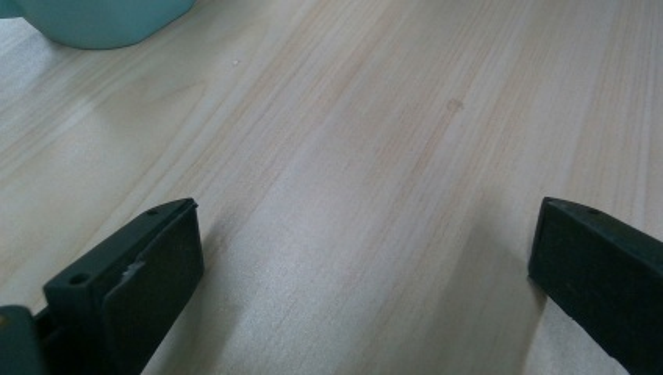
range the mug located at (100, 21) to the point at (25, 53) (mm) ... 40
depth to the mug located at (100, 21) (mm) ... 127
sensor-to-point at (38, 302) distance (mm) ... 93
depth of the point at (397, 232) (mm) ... 103
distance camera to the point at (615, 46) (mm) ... 141
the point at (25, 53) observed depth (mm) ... 137
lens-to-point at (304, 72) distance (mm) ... 134
